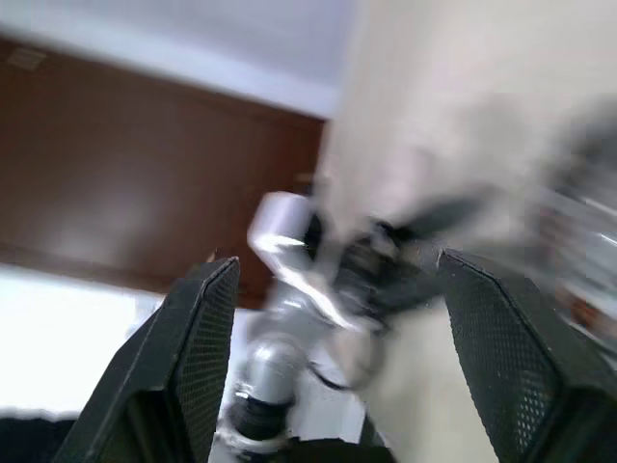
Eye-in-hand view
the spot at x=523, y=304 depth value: 3 in
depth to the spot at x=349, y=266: 11 in
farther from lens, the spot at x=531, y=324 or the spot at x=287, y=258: The spot at x=287, y=258
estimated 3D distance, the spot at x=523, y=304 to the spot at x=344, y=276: 8 in
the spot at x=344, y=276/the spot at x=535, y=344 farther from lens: The spot at x=344, y=276
